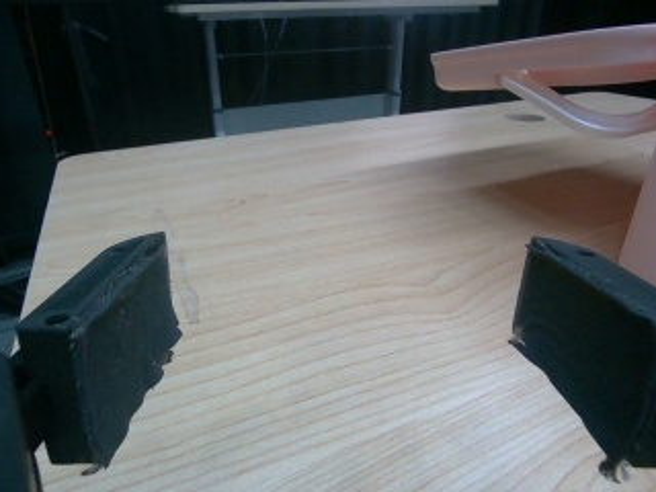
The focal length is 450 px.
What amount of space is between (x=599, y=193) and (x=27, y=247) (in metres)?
1.345

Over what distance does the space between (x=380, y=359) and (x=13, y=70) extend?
3.989 feet

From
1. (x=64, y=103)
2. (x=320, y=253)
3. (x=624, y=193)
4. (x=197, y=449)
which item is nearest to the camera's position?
(x=197, y=449)

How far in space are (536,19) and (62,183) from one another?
1597 millimetres

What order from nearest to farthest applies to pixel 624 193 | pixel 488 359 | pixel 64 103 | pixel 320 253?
pixel 488 359
pixel 320 253
pixel 624 193
pixel 64 103

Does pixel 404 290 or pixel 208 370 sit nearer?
pixel 208 370

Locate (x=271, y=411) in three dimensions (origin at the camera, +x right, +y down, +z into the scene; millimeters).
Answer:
(-21, 60, 161)

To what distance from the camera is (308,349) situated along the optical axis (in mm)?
189

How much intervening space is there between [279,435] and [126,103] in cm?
119.1

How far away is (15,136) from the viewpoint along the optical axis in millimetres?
1065

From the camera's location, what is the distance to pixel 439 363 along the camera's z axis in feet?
0.599

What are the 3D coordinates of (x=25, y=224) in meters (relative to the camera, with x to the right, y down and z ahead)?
(-0.825, -0.059, 1.164)

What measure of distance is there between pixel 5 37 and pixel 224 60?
506 mm

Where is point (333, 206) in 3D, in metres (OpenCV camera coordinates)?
(0.003, -0.028, 0.316)

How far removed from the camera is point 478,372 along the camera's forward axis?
0.179 meters

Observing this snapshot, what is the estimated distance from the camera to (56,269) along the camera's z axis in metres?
0.244

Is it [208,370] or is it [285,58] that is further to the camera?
[285,58]

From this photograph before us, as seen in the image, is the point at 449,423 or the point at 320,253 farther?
the point at 320,253

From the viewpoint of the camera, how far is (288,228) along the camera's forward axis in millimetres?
287

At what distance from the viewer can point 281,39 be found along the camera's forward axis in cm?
121.9

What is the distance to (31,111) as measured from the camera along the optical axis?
105.5cm

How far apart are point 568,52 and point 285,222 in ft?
0.610

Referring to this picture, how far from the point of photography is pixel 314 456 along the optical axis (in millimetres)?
145
